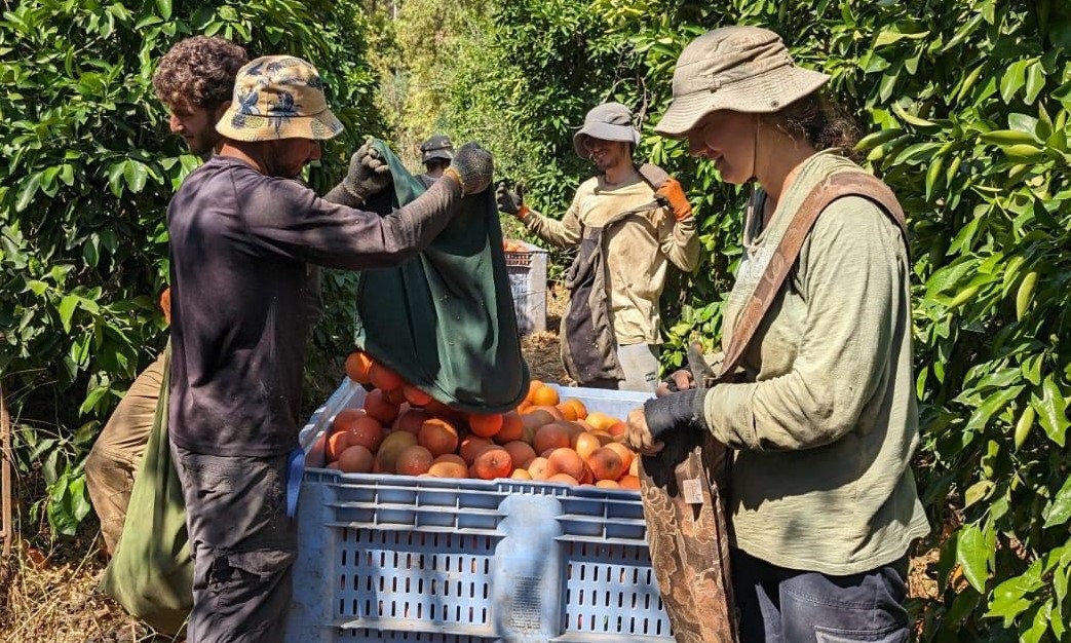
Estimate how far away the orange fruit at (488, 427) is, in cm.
284.8
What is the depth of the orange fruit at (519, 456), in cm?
281.4
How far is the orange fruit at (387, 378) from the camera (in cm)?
276.6
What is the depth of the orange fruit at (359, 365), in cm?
286.3
